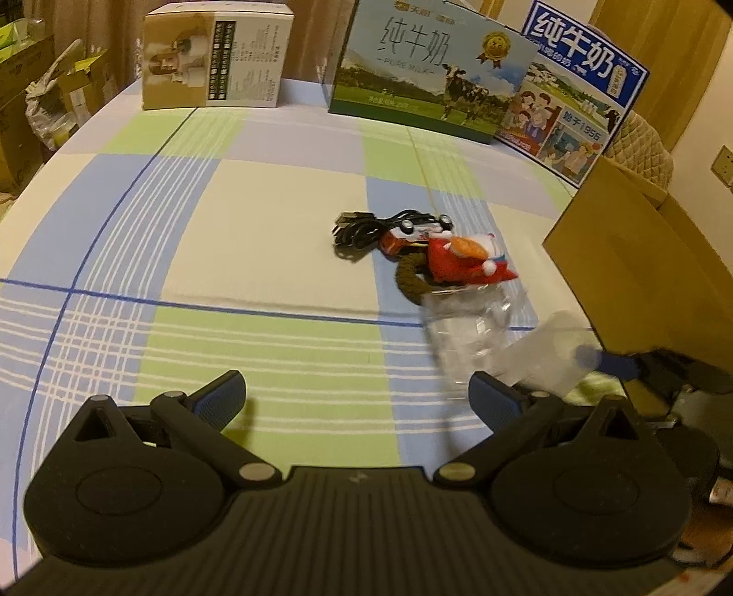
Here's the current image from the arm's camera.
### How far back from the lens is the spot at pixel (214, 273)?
It's roughly 21.3 centimetres from the lens.

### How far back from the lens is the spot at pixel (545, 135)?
It's roughly 47.7 centimetres from the lens.

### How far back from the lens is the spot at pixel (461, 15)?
It's roughly 31.3 centimetres from the lens.

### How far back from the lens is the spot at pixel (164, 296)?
It's roughly 19.2 centimetres from the lens.

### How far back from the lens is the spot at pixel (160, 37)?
It's roughly 25.7 centimetres from the lens.

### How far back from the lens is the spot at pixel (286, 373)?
It's roughly 18.4 centimetres from the lens.

